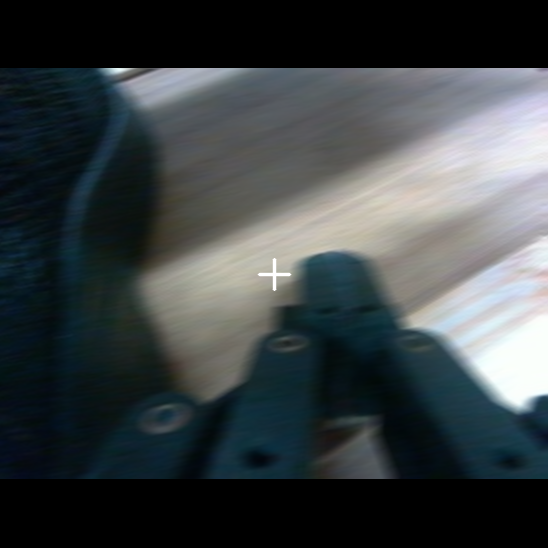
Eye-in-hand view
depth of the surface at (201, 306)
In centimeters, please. Roughly 12.5 centimetres.
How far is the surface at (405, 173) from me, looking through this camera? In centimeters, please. Its depth is about 14.1 centimetres.
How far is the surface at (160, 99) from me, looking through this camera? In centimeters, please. Depth: 19.4 centimetres.
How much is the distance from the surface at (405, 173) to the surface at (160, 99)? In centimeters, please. They're about 13.1 centimetres apart.
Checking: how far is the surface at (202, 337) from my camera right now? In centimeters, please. Its depth is about 11.4 centimetres.
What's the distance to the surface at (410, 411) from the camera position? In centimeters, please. It's about 6.1 centimetres away.
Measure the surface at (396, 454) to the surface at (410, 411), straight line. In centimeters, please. Around 1.2 centimetres.
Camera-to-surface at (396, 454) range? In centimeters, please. 6.8 centimetres or so.
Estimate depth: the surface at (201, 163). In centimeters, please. Its depth is about 16.4 centimetres.
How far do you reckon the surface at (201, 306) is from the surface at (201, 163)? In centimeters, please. It's about 7.1 centimetres.
